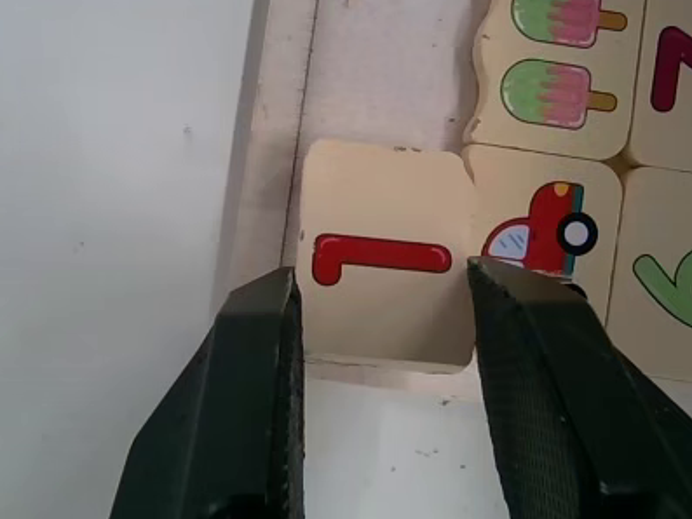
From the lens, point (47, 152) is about 4.6 inches away.
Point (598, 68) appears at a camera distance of 4.6 inches.
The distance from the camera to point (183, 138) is 4.6 inches.
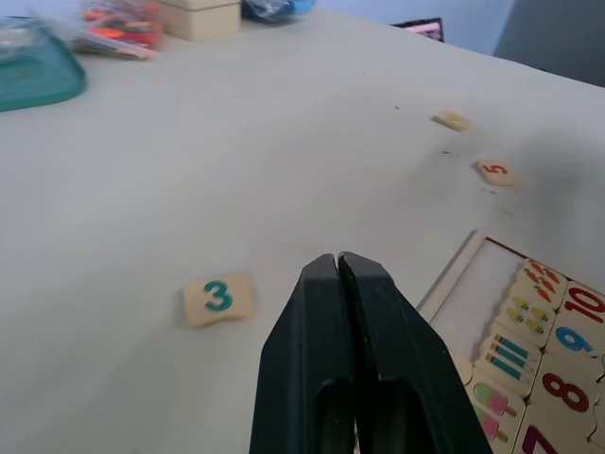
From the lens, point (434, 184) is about 12.7 inches away.
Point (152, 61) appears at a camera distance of 18.2 inches.
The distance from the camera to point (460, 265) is 9.8 inches.
